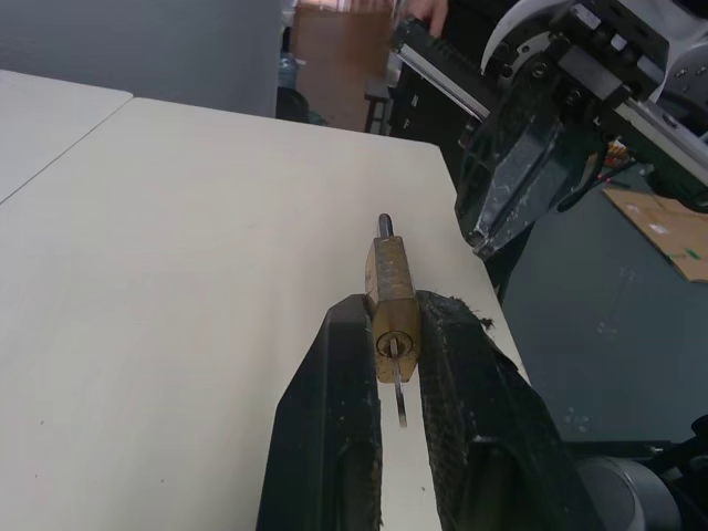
Between the brass padlock seen at column 391, row 300 and pixel column 457, row 381, the distance is 28 millimeters.
Relative to the camera, pixel column 457, row 381 sits at a depth of 67 millimeters.
Relative to the camera, the brass padlock seen at column 391, row 300 sits at a depth of 91 millimeters.
The distance between the camera and pixel column 225, row 424 comes out to 213 millimeters.
Relative to the camera, pixel column 633, row 118 sits at a depth of 134 millimeters.
Relative to the camera, pixel column 226, row 385 sits at a depth of 230 millimeters.
In this image, the depth of pixel column 656, row 151 is roughly 140 millimeters.
The 3D distance between pixel column 412, row 349 and pixel column 337, row 364 comes to 27 millimeters.
